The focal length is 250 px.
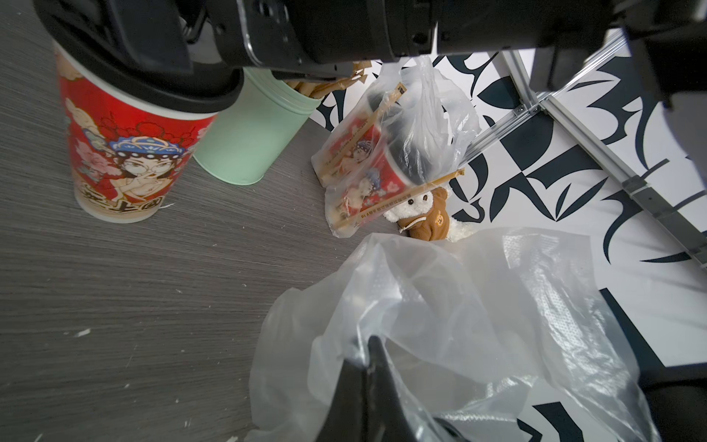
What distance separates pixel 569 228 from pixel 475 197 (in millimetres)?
245

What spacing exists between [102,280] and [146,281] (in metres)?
0.03

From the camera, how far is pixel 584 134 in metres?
0.62

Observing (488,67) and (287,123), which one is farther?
(488,67)

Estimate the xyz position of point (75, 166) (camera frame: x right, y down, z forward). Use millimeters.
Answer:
(-209, -32, 181)

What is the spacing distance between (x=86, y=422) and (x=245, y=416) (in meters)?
0.10

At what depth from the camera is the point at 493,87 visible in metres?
0.68

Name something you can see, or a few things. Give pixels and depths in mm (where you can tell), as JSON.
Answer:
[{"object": "red milk tea", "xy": [126, 152], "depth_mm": 160}, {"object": "clear bag", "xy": [478, 298]}, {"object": "mint-green cup", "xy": [248, 134], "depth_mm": 280}]

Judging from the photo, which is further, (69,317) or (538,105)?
(538,105)

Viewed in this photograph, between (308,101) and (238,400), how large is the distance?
11.00 inches

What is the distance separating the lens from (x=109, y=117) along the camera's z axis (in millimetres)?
140

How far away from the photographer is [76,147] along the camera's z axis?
165mm

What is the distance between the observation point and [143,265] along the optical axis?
0.22m

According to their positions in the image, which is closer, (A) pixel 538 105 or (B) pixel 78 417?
(B) pixel 78 417

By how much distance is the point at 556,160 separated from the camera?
2.178ft

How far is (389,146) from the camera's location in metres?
0.35

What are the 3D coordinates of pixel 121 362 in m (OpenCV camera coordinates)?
(-0.173, 0.102, 0.179)

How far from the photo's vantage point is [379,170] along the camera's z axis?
0.36m
